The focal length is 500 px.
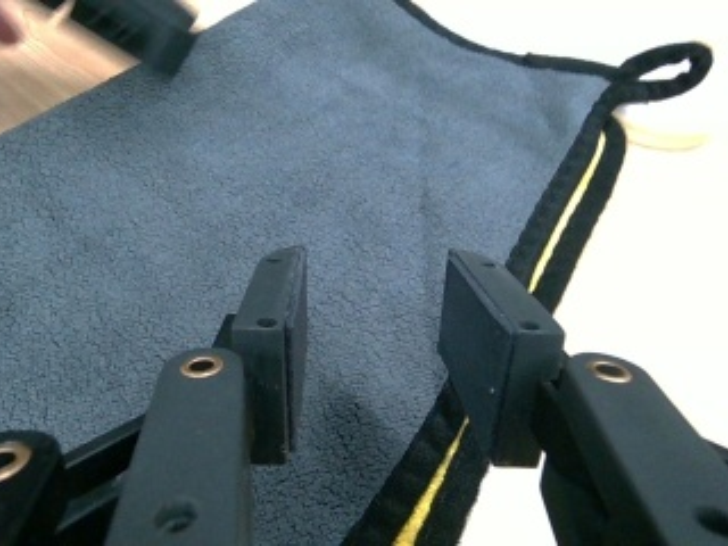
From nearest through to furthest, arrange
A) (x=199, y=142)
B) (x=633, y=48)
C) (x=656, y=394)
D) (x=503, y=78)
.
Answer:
(x=656, y=394) < (x=199, y=142) < (x=503, y=78) < (x=633, y=48)

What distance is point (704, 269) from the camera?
0.625 ft

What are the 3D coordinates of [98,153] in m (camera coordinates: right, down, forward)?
(-0.100, -0.045, 0.181)

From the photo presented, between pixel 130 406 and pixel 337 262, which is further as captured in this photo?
pixel 337 262

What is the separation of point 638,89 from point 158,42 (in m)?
0.21

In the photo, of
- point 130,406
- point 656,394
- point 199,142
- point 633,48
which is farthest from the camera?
point 633,48

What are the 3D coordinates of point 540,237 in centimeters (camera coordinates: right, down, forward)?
(6.4, -1.3, 18.4)

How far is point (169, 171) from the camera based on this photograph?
0.593 ft

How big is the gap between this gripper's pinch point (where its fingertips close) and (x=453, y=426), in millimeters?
37

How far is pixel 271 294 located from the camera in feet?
0.28

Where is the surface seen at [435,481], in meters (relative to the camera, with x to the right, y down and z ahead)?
(0.018, 0.053, 0.126)

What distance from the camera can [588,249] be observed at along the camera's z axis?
7.47 inches

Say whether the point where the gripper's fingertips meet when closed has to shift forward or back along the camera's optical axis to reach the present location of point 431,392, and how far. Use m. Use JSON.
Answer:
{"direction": "forward", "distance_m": 0.023}

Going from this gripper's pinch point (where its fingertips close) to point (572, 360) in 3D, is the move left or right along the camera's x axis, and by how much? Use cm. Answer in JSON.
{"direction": "right", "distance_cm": 2.8}

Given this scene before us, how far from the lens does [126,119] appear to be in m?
0.19

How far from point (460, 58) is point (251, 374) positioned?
217mm

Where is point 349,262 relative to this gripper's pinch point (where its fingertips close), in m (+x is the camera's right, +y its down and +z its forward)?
(-0.008, -0.010, 0.054)

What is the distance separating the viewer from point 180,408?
6.1 centimetres

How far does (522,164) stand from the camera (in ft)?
0.68

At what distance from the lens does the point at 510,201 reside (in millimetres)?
194

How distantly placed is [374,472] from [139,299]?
8.6cm

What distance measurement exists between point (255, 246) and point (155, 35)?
8.2 centimetres

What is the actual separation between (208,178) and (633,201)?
0.17m

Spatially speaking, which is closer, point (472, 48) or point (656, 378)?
point (656, 378)

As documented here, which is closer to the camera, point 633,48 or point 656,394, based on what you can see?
point 656,394

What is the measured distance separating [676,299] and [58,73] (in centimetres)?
27.6

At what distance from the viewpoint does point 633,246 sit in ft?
0.63
